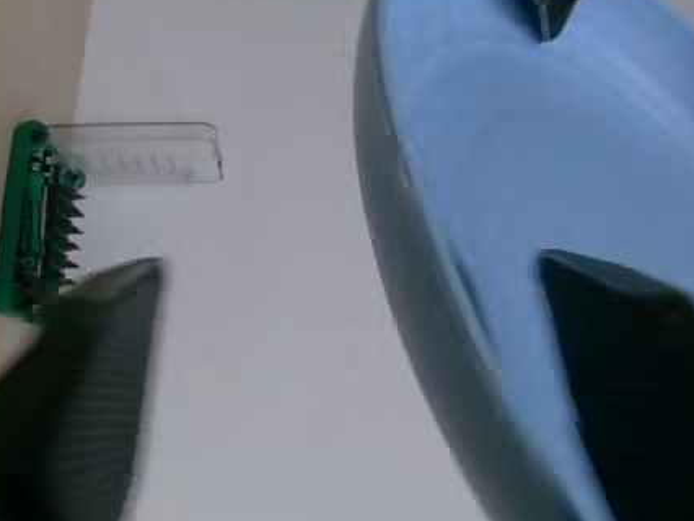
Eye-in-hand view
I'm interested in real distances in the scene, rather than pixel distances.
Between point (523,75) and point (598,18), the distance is 2 in.
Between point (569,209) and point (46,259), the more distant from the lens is point (46,259).
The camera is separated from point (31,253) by 19 in.
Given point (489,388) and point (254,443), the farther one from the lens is point (254,443).
